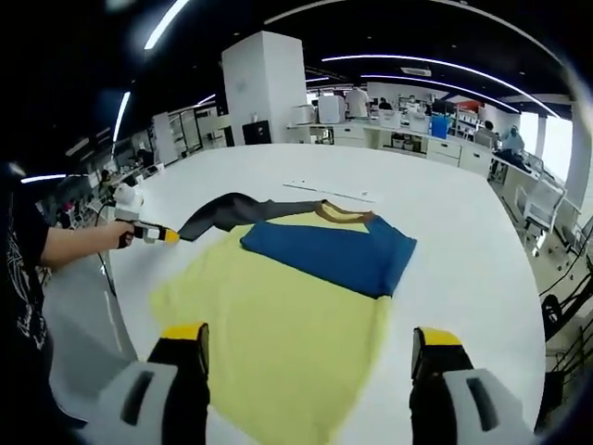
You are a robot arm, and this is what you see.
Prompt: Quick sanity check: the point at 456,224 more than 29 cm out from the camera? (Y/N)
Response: Y.

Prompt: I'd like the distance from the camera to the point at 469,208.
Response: About 42 cm.

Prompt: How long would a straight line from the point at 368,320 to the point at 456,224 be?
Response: About 34 cm.

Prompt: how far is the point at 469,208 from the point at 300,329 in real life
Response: About 56 cm.

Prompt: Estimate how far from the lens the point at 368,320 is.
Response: About 22 cm.

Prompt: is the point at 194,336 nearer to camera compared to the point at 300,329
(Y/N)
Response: Y.

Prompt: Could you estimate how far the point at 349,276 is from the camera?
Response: About 28 cm.

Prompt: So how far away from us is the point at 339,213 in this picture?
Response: About 42 cm.

